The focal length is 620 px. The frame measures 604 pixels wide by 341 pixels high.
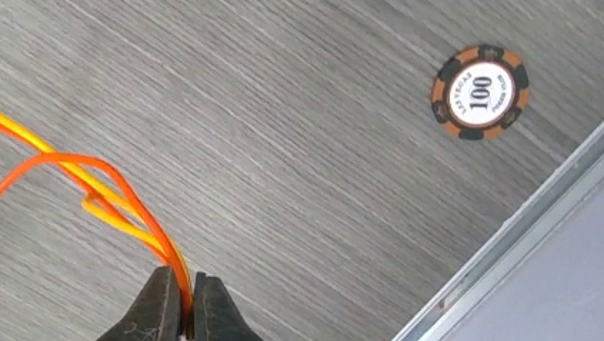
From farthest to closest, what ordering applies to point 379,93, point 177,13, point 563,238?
point 563,238 → point 379,93 → point 177,13

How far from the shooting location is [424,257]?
1.000 feet

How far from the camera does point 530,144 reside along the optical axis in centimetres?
29.4

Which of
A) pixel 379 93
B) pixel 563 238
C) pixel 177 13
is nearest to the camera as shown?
pixel 177 13

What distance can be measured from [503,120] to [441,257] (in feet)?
0.226

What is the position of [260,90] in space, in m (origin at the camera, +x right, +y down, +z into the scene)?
(-0.019, -0.034, 0.272)

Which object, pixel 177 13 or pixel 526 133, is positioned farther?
pixel 526 133

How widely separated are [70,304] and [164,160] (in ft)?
0.295

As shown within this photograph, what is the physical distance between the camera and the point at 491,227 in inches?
11.98

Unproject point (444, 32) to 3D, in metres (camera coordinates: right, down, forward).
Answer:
(0.058, -0.057, 0.274)

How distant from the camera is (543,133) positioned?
293 mm

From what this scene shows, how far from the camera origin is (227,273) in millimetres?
296

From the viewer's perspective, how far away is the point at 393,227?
0.978 ft

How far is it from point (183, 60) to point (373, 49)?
0.264 ft

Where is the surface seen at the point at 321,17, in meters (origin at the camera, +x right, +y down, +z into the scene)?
(0.007, -0.063, 0.266)

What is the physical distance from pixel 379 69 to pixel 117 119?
0.115 meters

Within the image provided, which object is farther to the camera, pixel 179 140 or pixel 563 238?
pixel 563 238

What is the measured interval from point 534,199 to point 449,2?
0.099 meters

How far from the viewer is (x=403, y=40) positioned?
0.896 feet

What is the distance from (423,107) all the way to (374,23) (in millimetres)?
43

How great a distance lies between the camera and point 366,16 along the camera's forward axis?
0.880ft

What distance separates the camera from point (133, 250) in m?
0.287

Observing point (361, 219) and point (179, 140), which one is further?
point (361, 219)
